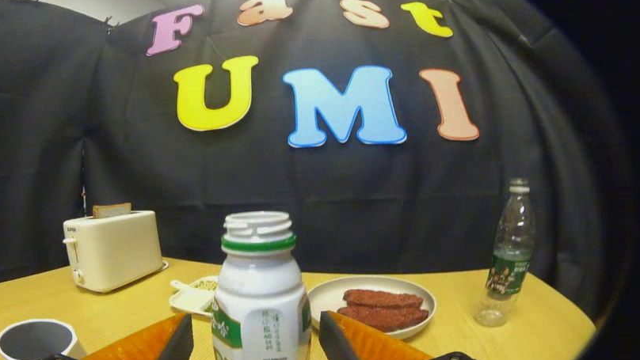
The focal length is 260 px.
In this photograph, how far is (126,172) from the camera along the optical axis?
34.40 inches

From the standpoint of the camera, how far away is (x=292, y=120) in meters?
0.811

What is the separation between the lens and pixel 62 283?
1.054 feet

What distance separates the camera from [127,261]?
0.437 m

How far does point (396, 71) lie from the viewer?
791mm

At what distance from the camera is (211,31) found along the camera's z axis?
917mm

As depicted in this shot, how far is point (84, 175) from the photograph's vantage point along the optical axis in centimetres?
87.7

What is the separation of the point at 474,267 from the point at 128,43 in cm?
197.9

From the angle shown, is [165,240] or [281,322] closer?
[281,322]

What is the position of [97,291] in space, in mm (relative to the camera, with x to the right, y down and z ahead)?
(-428, 243, 324)

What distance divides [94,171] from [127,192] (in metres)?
0.265

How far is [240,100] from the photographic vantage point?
84.3cm

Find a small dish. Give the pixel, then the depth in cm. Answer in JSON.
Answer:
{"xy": [192, 296], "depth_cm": 35.6}

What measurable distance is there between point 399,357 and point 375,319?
241 mm

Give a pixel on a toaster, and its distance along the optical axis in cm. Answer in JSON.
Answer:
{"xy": [113, 249], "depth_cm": 40.9}

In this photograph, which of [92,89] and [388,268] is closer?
[388,268]

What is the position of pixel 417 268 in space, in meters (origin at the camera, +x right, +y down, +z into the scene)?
(0.316, 0.296, 0.729)

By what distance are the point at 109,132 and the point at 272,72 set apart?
820 millimetres

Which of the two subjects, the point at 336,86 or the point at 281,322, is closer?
the point at 281,322

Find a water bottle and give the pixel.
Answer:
(508,253)
